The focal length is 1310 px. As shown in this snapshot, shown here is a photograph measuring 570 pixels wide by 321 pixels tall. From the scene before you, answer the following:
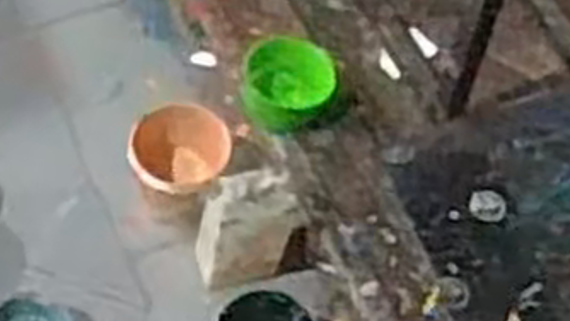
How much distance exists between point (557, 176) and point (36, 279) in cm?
66.4

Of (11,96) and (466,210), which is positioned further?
(11,96)

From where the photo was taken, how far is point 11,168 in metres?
1.776

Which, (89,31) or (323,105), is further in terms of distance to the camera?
(89,31)

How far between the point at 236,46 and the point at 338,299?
351 mm

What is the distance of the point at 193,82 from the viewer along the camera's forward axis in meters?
1.857

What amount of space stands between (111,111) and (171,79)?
0.347 feet

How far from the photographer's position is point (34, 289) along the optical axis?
1621 millimetres

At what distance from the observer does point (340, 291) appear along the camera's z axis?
1.639 metres

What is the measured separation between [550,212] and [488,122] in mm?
143

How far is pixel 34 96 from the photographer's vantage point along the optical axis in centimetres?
182.0

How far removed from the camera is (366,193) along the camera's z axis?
1632 millimetres

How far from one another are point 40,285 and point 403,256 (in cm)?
45.9

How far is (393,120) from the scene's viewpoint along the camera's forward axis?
1.698 m

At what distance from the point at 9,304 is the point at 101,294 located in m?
0.121

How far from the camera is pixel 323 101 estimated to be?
1644mm

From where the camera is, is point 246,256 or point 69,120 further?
point 69,120

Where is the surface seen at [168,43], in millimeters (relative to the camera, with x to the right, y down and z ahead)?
(-175, -175, 1950)

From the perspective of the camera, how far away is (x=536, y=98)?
171.3 cm

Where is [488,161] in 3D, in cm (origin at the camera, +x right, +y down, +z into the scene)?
(25.3, 0.1, 166.2)

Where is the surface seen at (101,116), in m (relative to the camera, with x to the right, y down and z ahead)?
(-0.251, -0.060, 1.779)
